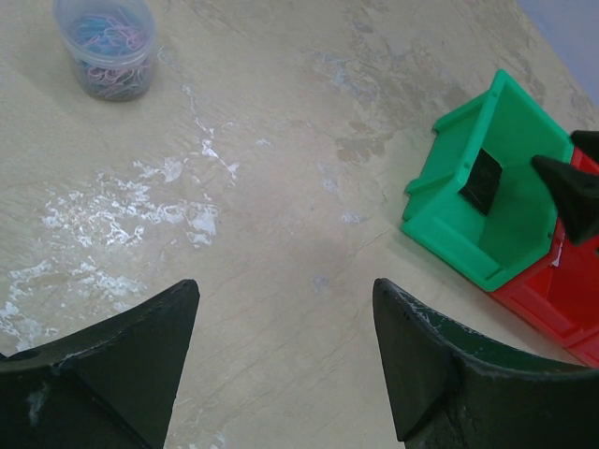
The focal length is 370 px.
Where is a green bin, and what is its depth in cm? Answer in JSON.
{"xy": [481, 210], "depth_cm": 40.8}
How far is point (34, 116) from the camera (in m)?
0.26
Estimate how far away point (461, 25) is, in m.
0.46
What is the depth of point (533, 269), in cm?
33.0
